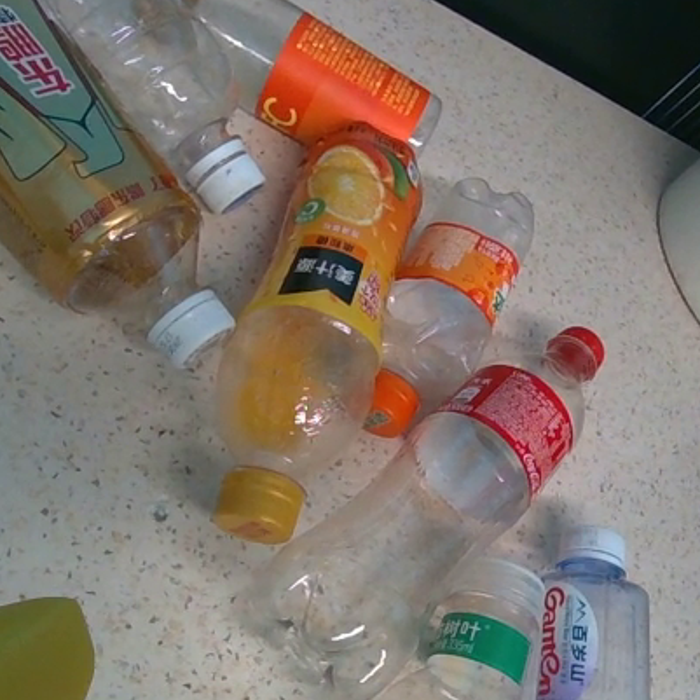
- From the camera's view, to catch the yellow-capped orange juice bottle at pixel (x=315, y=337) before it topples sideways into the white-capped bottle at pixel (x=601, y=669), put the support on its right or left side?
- Right.
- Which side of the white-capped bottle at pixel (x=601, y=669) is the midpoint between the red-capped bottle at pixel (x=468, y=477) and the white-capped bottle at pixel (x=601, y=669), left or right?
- Left.
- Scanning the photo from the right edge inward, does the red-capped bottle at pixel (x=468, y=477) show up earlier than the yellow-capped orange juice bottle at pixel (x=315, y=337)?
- Yes.
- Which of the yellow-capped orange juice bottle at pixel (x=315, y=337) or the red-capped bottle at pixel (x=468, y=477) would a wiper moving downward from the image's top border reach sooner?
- The yellow-capped orange juice bottle.
